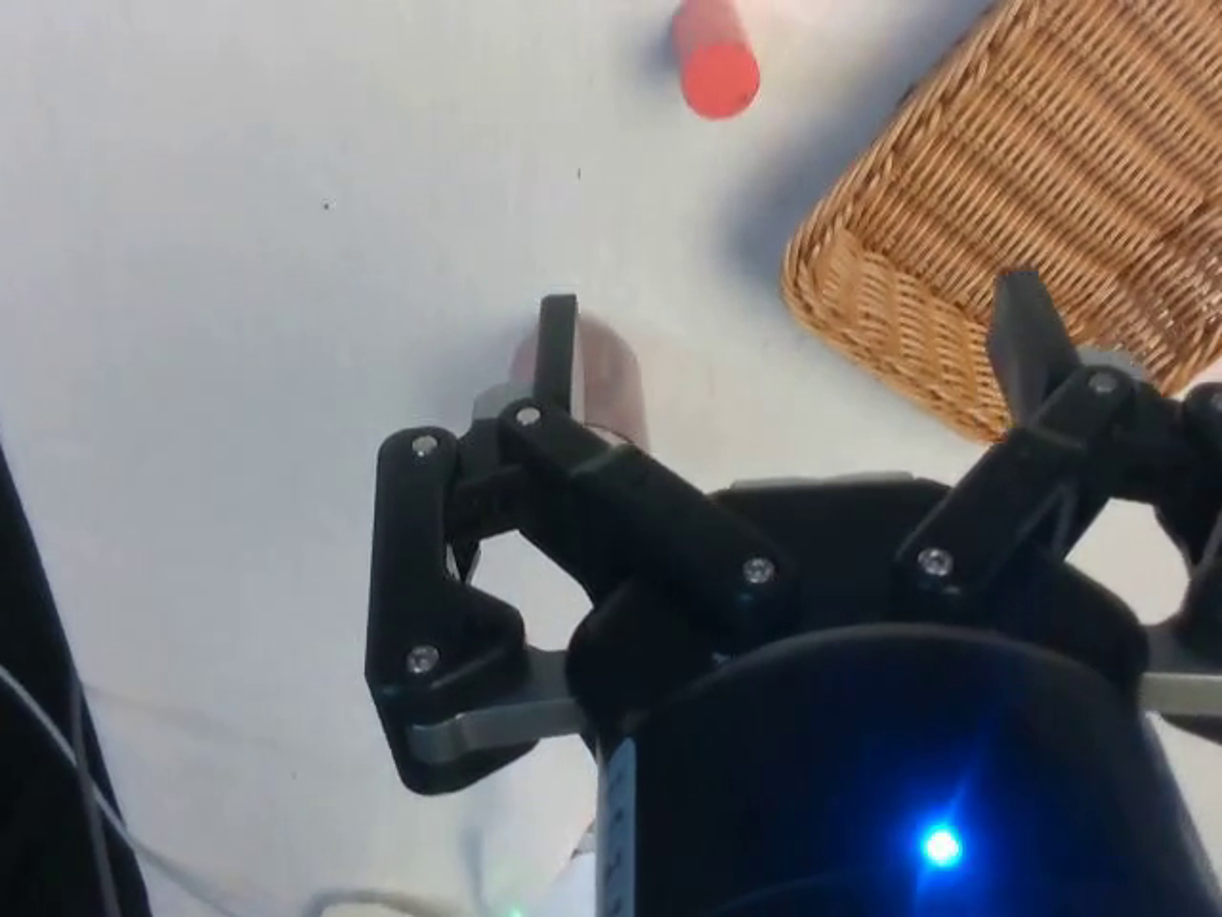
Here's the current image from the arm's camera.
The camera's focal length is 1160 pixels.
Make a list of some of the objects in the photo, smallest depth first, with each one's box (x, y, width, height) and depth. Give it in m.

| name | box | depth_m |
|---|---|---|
| red cylinder | [672, 0, 88, 118] | 0.425 |
| brown wicker basket | [783, 0, 439, 439] | 0.493 |
| pinkish brown cylinder | [510, 315, 139, 136] | 0.522 |

